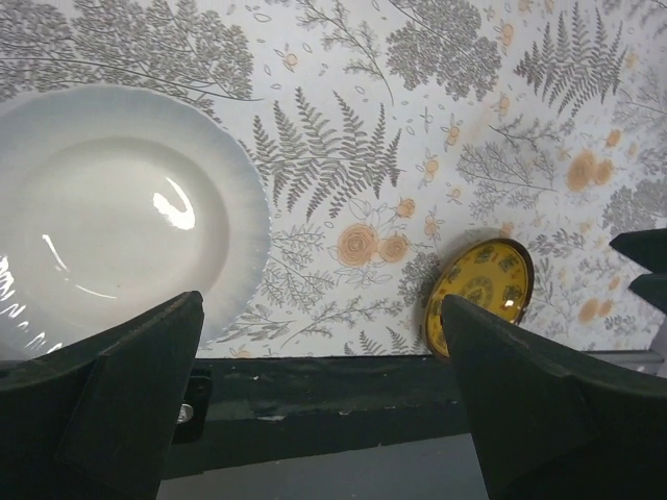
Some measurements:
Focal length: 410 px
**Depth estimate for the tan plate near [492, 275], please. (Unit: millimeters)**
448 mm

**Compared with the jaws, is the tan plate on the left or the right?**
right

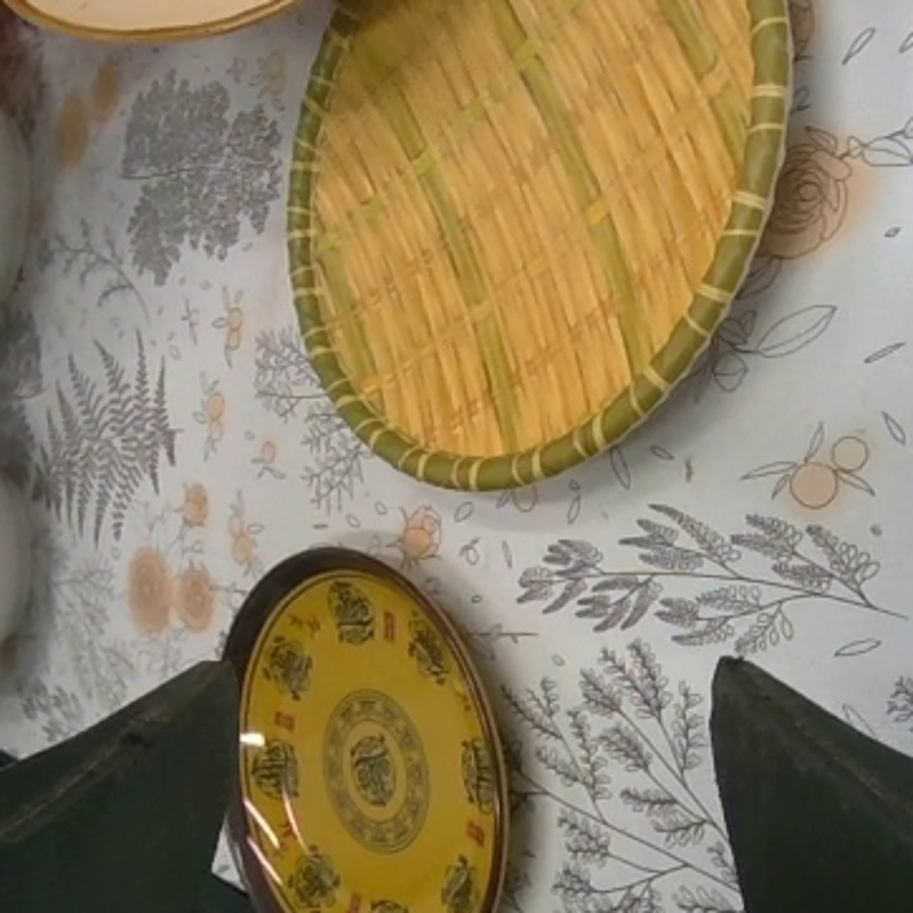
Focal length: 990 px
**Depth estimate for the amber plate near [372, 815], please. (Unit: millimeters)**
338 mm

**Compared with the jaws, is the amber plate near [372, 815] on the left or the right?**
left

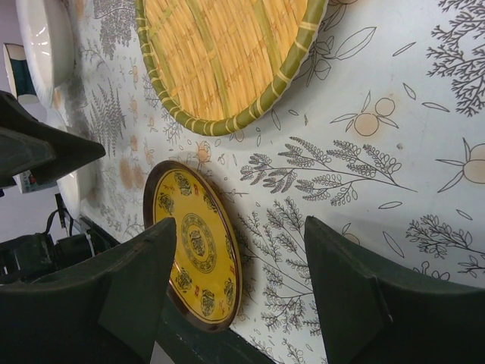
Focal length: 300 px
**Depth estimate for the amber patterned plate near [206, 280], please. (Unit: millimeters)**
267 mm

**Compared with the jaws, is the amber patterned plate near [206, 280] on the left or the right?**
left

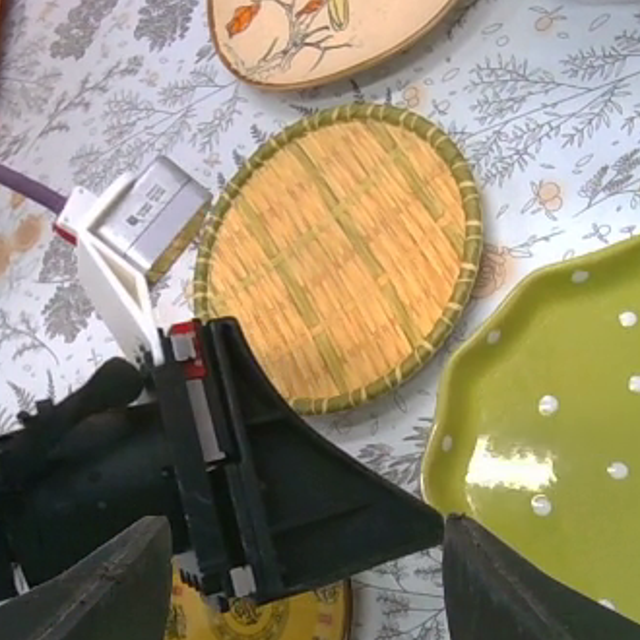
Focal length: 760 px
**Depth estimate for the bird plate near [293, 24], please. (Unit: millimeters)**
476 mm

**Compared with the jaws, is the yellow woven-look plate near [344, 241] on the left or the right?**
right

